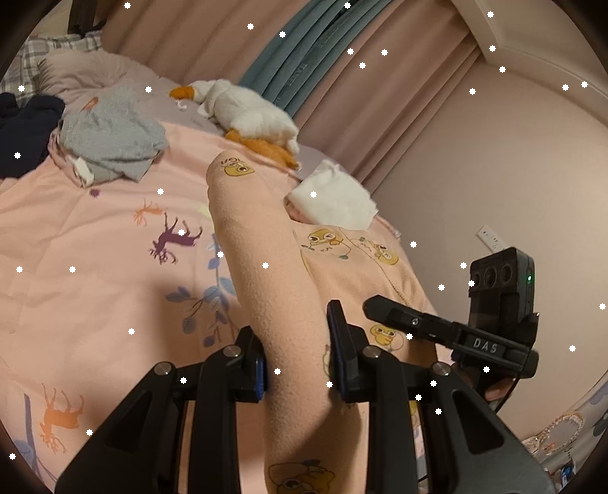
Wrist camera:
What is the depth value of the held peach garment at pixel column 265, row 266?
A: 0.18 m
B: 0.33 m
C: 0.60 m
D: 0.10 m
D
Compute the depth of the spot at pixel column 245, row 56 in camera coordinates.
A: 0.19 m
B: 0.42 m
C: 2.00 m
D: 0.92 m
D
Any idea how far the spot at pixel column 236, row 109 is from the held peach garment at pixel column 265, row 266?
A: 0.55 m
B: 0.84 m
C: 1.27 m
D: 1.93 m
B
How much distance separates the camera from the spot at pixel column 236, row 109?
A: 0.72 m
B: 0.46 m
A
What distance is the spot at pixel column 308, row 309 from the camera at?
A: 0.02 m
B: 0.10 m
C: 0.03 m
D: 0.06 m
B
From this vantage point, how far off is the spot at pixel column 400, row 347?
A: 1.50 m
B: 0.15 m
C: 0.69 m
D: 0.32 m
B
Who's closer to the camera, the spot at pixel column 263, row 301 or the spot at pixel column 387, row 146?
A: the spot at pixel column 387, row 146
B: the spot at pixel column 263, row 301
B
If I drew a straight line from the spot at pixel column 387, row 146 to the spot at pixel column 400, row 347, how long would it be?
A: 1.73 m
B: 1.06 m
A
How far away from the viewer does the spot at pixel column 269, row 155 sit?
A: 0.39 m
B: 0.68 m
B
